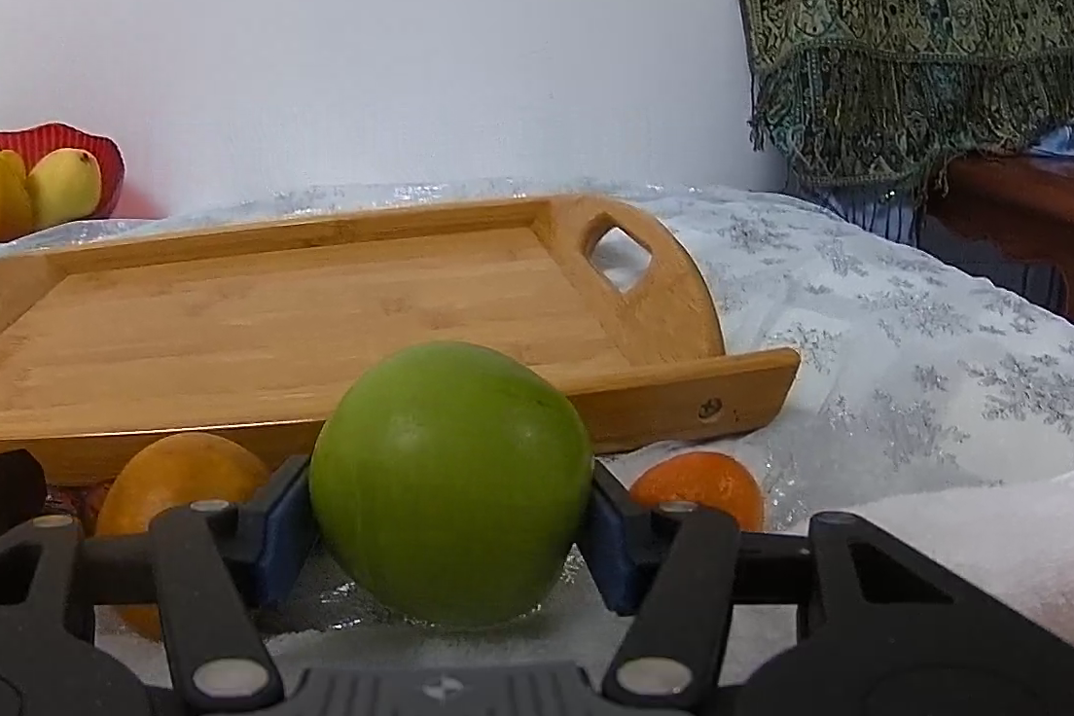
If a sheet slid horizontally across the camera's lens and covered the green fruit @ column 451, row 467 before the orange @ column 710, row 481, which side did it come in from, left or right?
Left.
Does the orange @ column 710, row 481 appear somewhere other than right of the photo's centre?
No.
